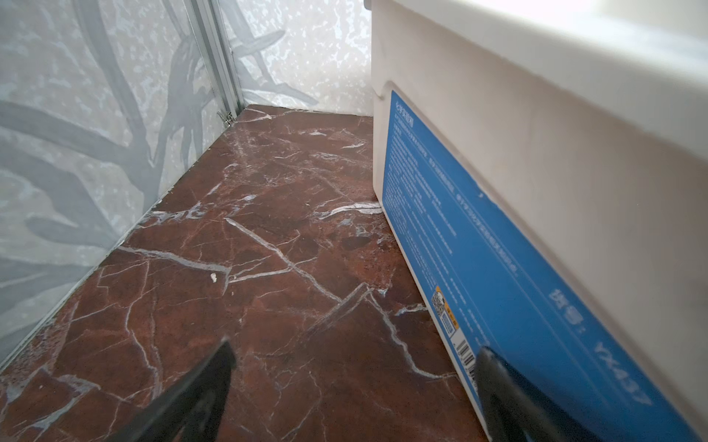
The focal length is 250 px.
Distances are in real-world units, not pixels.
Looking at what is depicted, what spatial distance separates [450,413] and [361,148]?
0.898 ft

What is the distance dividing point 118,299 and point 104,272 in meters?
0.03

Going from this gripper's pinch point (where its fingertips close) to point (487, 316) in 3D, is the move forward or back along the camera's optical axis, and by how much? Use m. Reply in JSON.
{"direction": "forward", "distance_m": 0.019}

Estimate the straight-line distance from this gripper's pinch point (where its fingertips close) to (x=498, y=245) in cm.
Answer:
7.1

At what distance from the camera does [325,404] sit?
0.15 metres

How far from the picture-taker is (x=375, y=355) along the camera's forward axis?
0.17 meters

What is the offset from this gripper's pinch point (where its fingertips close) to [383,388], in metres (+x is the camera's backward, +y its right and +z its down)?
(-0.062, 0.020, 0.048)

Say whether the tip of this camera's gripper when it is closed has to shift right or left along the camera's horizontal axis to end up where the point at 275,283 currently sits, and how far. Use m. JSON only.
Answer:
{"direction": "left", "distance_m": 0.061}

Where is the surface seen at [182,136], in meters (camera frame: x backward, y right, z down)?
(-0.358, -0.245, -0.113)

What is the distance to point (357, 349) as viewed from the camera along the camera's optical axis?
0.559 feet

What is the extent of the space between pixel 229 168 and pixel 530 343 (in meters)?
0.31

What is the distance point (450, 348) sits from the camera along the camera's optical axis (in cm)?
16.0

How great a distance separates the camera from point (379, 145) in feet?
0.71

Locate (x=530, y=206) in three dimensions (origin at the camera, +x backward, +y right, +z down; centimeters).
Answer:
(-7.8, 5.6, -0.4)

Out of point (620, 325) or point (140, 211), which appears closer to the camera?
point (620, 325)

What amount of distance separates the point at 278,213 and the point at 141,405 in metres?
0.16

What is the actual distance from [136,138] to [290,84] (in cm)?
23.1

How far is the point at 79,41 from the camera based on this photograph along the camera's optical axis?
229 mm

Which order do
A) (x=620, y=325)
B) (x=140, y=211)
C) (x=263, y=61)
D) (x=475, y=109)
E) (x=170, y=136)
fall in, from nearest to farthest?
(x=620, y=325) → (x=475, y=109) → (x=140, y=211) → (x=170, y=136) → (x=263, y=61)

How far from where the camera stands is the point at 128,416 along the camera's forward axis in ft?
0.47

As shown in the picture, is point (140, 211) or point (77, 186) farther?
point (140, 211)

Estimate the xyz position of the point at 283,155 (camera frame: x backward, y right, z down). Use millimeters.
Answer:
(-315, -88, -76)

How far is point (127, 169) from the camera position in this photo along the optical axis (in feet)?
0.94

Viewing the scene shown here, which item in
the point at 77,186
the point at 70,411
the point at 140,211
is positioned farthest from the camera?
the point at 140,211

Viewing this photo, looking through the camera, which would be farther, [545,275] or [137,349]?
[137,349]

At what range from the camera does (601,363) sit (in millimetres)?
67

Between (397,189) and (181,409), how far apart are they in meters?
0.17
